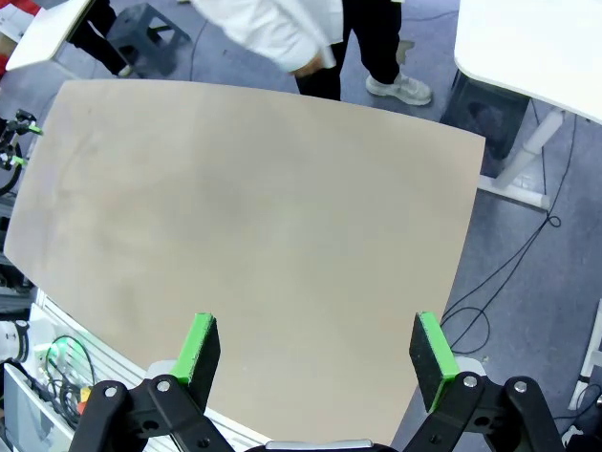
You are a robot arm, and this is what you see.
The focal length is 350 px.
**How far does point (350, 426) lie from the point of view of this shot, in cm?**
48.7

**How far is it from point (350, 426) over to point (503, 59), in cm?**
72.1

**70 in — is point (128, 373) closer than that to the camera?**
Yes

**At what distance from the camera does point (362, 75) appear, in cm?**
158.0

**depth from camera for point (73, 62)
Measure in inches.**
92.1

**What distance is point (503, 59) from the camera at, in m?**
0.540

